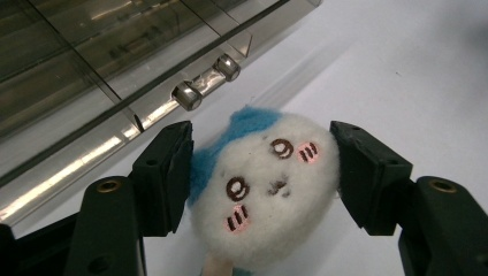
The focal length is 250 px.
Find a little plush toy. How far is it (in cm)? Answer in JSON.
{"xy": [265, 171], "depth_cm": 7.7}
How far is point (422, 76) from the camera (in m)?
0.205
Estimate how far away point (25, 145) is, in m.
0.141
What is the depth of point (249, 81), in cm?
17.9
